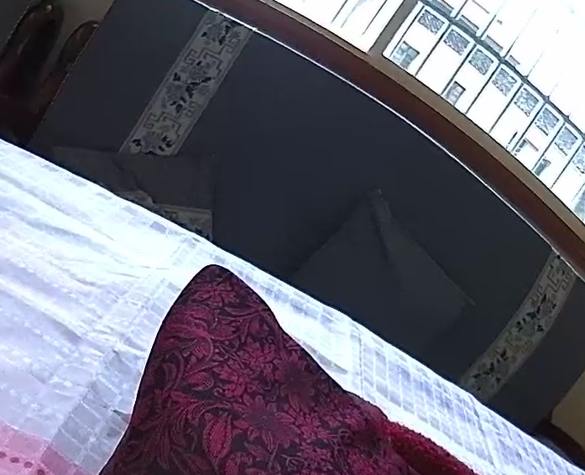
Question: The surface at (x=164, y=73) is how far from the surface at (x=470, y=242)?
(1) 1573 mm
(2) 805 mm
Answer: 2

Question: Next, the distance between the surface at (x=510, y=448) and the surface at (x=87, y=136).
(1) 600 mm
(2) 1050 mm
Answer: 2

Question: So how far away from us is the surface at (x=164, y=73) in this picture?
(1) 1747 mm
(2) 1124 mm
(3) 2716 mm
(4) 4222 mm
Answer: 2

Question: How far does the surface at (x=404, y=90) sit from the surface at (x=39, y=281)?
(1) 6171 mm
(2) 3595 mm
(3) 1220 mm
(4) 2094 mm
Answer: 3

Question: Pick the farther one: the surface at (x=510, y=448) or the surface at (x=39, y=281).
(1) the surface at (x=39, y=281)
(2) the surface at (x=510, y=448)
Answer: 2

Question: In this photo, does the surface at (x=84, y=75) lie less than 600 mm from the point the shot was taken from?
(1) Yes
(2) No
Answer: 2

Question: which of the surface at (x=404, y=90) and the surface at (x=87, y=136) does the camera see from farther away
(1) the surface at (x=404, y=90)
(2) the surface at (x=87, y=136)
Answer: 1

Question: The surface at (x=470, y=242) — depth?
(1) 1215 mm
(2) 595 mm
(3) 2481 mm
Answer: 1

